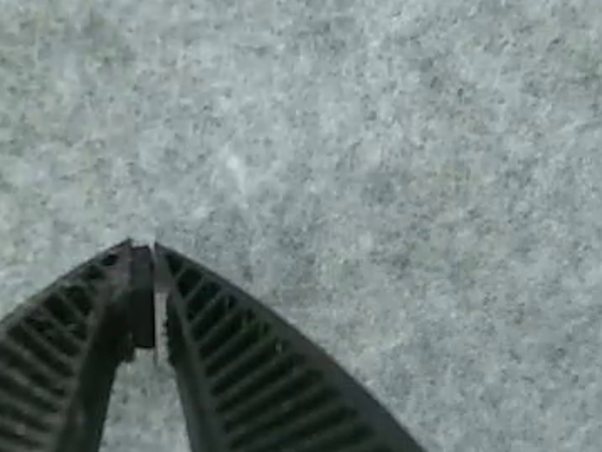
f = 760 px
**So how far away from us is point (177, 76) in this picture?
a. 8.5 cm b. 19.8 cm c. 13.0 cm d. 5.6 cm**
c.

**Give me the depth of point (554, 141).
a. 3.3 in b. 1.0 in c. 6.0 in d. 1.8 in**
c.

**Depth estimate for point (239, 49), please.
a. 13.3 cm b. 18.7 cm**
a.

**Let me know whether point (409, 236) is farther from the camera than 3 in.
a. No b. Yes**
b.

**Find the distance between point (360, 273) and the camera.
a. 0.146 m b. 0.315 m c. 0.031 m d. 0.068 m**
a.

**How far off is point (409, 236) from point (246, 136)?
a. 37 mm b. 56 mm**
a.

